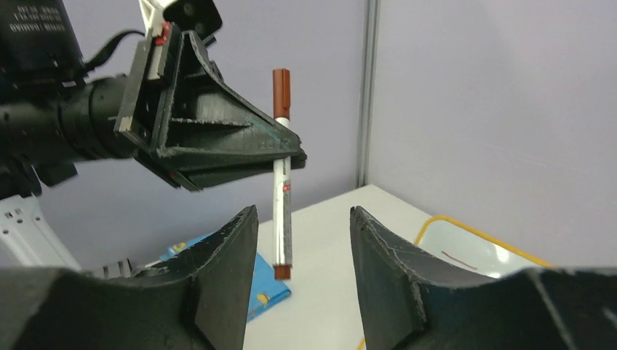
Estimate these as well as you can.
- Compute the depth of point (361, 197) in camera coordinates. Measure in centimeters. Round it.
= 96
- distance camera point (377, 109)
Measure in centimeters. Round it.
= 95
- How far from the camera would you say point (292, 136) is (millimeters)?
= 188
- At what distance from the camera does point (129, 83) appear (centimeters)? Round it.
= 19
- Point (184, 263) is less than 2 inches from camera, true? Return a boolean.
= false
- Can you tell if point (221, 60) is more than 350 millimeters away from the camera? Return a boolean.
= true
